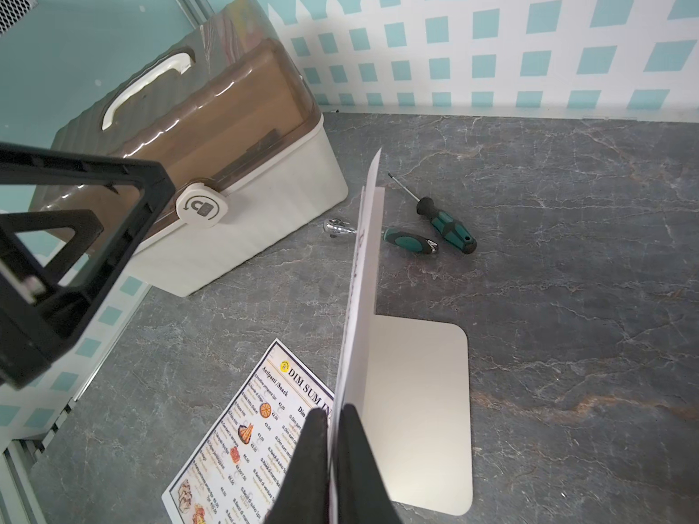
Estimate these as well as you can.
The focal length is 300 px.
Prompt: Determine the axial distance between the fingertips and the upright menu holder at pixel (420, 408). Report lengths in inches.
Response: 5.5 inches

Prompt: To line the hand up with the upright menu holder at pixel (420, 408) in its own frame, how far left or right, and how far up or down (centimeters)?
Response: 8.5 centimeters to the right, then 16.4 centimeters down

